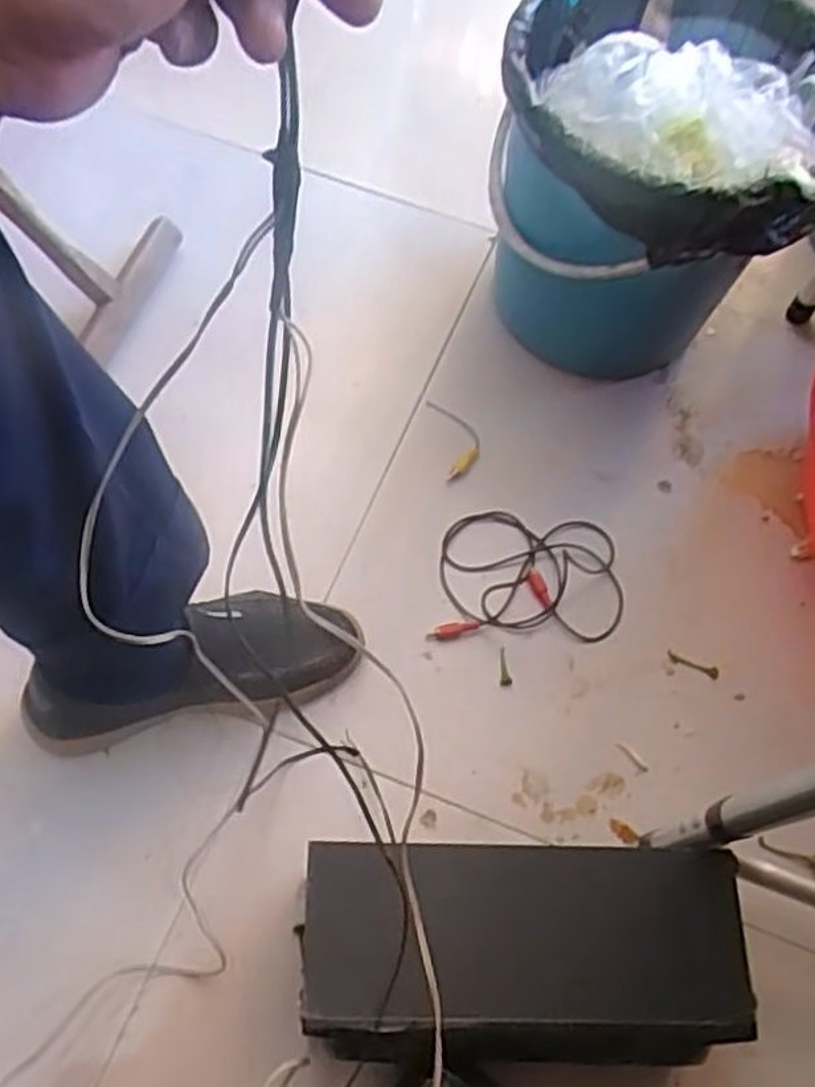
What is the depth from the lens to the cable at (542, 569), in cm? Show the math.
Edges: (438, 564), (623, 588)
Physical size parallel to the image plane ≈ 16.3 cm
Apparent size = √((623 - 438)² + (588 - 564)²) = 187 px
Focal length ≈ 870 px
Depth = focal length · physical size / apparent size = 870 · 16.3 / 187 = 75.8 cm
